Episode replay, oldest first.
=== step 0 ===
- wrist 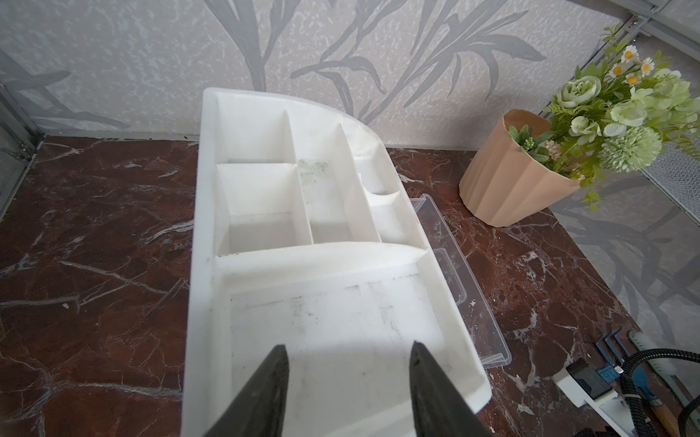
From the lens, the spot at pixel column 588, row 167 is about 0.417 m away.
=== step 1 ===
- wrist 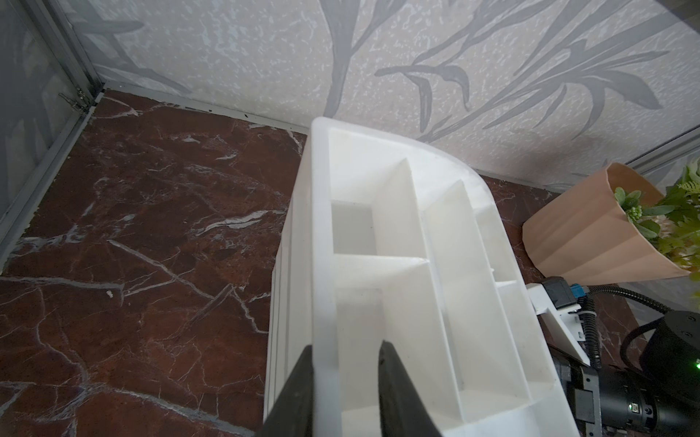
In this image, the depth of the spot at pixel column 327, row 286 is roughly 0.096 m.
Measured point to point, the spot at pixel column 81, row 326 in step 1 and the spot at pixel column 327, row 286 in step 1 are 0.328 m apart.
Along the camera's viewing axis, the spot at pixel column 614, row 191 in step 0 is 0.627 m out.
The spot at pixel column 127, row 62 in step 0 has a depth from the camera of 0.401 m.
